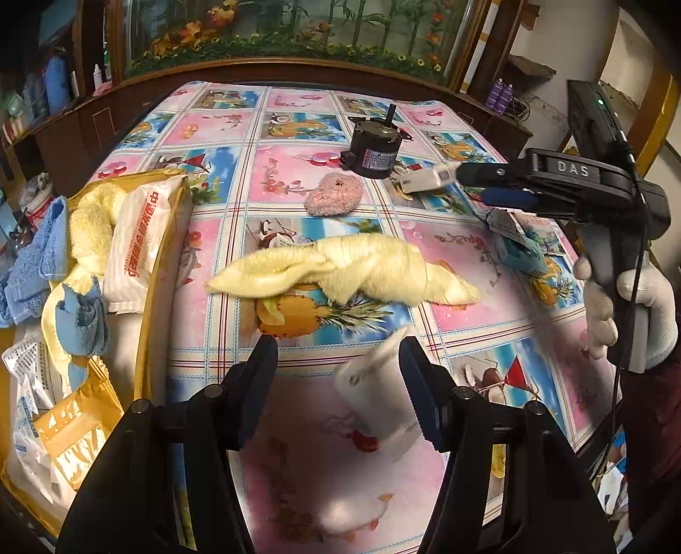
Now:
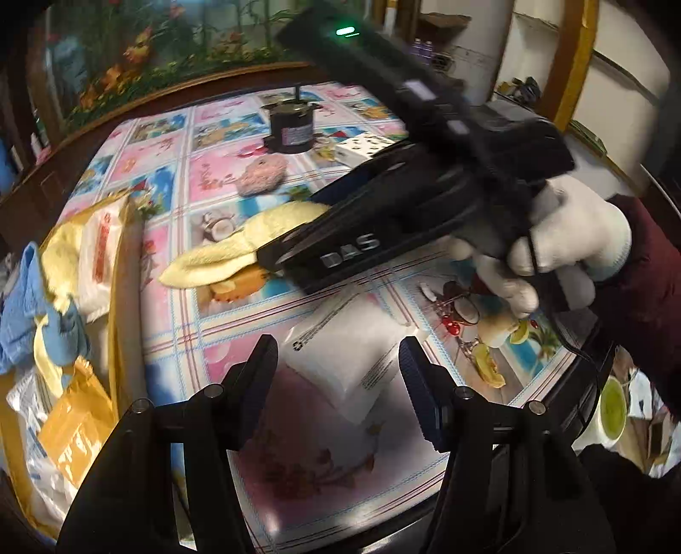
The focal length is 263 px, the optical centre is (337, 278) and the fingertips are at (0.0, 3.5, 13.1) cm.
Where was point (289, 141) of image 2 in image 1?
[369, 164]
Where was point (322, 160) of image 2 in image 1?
[397, 195]
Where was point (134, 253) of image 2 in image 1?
[178, 241]
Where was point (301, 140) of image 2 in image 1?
[382, 167]
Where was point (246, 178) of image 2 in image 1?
[322, 198]
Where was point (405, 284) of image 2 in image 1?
[452, 364]
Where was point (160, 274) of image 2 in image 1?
[202, 278]
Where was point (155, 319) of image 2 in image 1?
[188, 330]
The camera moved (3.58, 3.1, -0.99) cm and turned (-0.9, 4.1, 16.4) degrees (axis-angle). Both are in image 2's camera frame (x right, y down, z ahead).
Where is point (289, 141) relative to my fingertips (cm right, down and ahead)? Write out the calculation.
Match in image 1: (369, 164)
Lens distortion: too large to triangulate
Estimated depth ≈ 28.5 cm
Right of the camera ≈ -5.9 cm
Down from the camera ≈ -16.6 cm
From the fingertips = (right, down, depth) − fingertips = (-5.9, -16.6, 28.5) − (0.0, 3.5, 13.1) = (-5.9, -20.1, 15.4) cm
Between the fingers? no
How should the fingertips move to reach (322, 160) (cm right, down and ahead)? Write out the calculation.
Match in image 1: (397, 195)
Lens distortion: too large to triangulate
Estimated depth ≈ 29.5 cm
Right of the camera ≈ -1.8 cm
Down from the camera ≈ -14.3 cm
From the fingertips = (right, down, depth) − fingertips = (-1.8, -14.3, 29.5) − (0.0, 3.5, 13.1) = (-1.8, -17.8, 16.4) cm
Between the fingers? no
